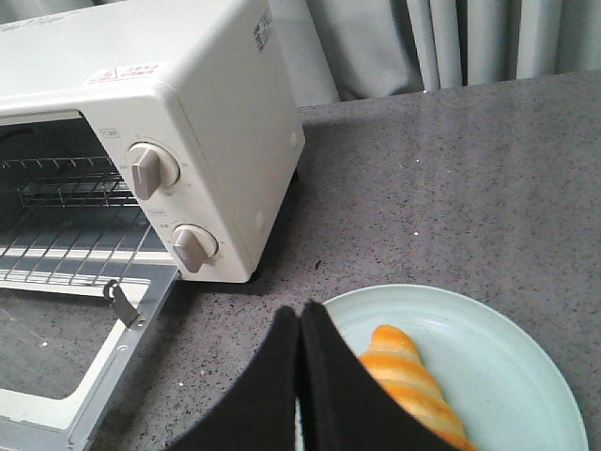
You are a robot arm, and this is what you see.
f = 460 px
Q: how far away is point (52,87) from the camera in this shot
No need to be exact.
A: approx. 31 cm
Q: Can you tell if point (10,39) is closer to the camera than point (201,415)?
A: no
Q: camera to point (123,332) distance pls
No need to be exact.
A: approx. 36 cm
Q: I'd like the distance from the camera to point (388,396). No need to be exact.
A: approx. 8 cm
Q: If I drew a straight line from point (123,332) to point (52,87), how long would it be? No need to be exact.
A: approx. 18 cm
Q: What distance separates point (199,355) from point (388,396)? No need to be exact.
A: approx. 32 cm
